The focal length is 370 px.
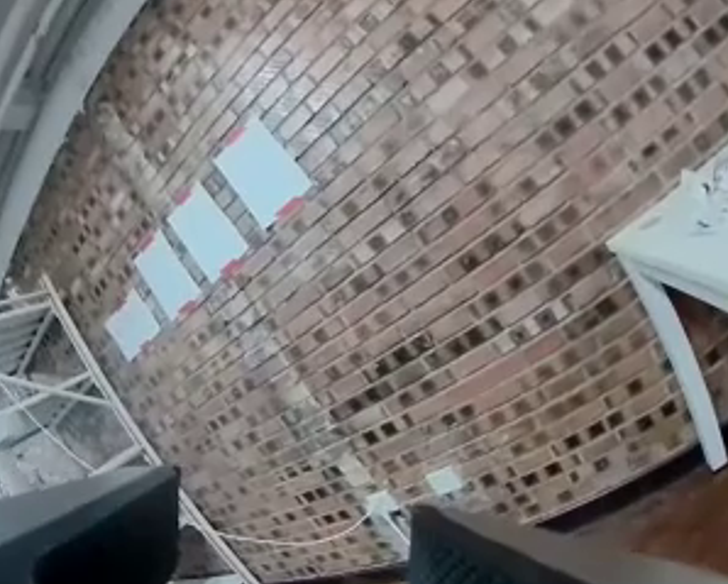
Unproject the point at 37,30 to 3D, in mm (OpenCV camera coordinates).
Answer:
(-1171, -1017, 876)

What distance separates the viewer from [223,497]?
1.406 m

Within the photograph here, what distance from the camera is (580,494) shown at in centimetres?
101.0

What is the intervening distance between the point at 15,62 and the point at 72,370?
152.2 cm

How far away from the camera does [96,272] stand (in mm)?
1343

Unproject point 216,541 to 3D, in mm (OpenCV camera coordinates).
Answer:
(-642, 1176, 1435)

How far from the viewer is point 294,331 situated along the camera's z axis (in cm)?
114.5

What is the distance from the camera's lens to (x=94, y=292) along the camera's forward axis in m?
1.368

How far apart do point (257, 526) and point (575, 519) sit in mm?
1213

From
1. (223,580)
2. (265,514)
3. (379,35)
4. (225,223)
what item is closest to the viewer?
(379,35)

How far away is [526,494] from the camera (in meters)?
1.055

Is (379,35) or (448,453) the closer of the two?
(379,35)

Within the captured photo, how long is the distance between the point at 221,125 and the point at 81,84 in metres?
0.818

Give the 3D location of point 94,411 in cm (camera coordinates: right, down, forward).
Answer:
(-139.4, 64.8, 156.6)

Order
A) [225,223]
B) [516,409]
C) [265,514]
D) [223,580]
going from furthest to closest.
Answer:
[223,580], [265,514], [225,223], [516,409]

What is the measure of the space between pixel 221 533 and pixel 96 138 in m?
1.870

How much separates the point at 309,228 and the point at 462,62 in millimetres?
610

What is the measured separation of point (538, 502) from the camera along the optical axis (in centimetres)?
105.0

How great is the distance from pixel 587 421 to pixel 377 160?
3.026 ft

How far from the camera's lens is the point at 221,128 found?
3.484 feet

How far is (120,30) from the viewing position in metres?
1.063

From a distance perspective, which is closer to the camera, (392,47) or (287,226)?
(392,47)
